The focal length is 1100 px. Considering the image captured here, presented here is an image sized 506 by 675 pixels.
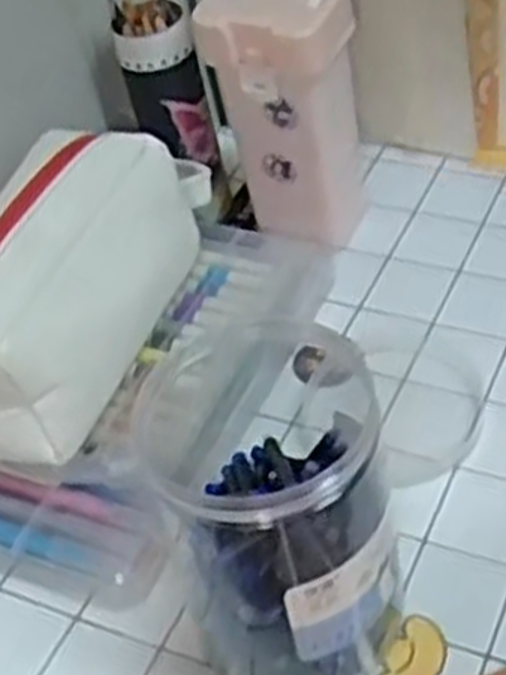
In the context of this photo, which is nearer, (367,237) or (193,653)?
(193,653)

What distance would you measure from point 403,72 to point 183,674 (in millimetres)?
430

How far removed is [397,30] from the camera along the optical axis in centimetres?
72.9

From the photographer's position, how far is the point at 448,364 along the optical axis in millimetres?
650

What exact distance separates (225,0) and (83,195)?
14.4 cm

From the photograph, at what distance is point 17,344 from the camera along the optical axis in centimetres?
53.0

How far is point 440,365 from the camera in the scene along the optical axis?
650 millimetres

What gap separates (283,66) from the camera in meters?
0.63

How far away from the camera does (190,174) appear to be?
2.181 ft

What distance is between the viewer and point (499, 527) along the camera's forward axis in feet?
1.84

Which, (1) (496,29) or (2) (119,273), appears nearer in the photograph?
(2) (119,273)

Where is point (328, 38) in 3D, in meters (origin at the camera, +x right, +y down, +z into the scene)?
(0.043, -0.173, 0.623)

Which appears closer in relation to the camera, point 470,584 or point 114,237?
point 470,584

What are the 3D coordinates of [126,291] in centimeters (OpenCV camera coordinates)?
(-6.9, -2.6, 61.3)

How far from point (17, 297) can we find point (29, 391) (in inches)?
1.85

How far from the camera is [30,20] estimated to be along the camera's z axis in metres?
0.65

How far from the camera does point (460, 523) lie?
566 millimetres

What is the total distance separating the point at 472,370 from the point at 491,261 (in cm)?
10.0

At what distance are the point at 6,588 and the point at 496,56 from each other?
1.523ft

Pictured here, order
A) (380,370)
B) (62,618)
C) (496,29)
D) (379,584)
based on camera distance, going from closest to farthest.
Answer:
(379,584)
(62,618)
(380,370)
(496,29)

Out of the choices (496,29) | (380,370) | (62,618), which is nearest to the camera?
(62,618)

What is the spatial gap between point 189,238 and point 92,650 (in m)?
0.24

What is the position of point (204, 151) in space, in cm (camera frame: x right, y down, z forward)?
(-3.2, -12.3, 72.3)
